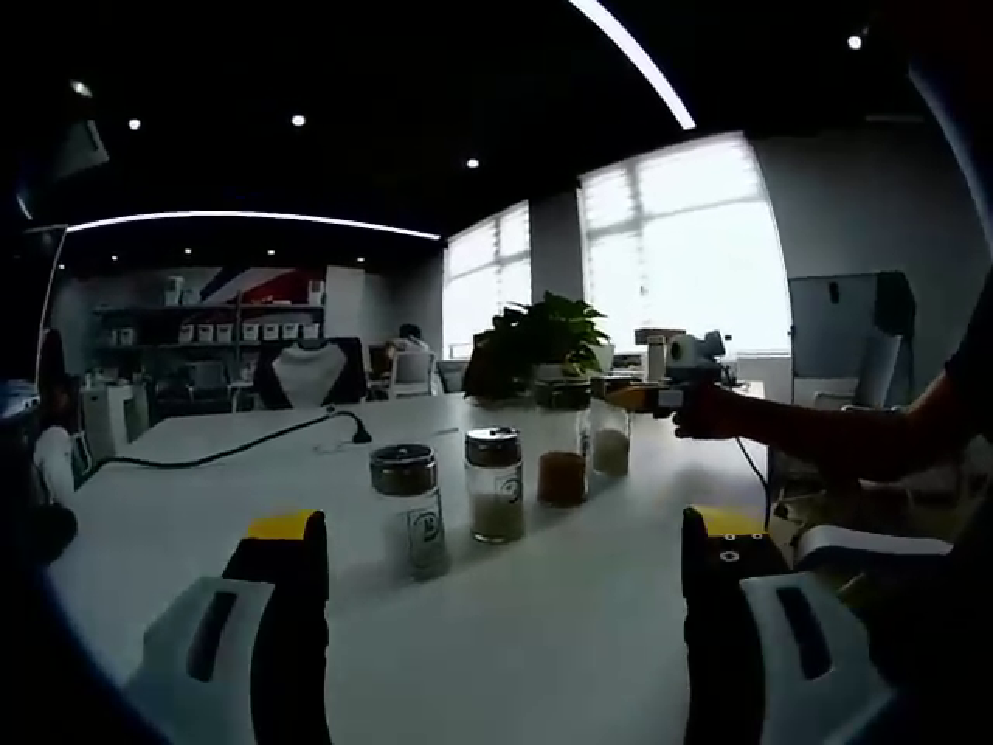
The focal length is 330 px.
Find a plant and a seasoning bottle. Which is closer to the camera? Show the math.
Plant: pixel (556, 332), depth ≈ 100.1 cm
Seasoning bottle: pixel (494, 469), depth ≈ 23.6 cm
Depths: 23.6 < 100.1
Answer: seasoning bottle
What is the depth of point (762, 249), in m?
1.630
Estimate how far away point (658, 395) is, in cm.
35.1
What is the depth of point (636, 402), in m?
0.350
